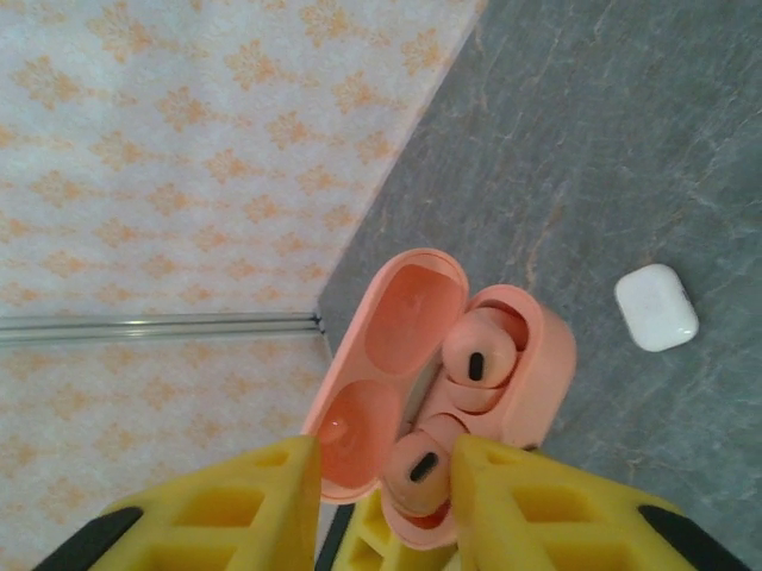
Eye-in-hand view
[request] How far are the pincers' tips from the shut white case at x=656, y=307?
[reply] 30.2 centimetres.
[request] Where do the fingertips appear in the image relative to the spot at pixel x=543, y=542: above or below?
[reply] Above.
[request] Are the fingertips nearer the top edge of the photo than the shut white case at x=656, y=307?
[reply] No.
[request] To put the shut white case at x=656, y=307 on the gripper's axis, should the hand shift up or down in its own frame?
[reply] Down.
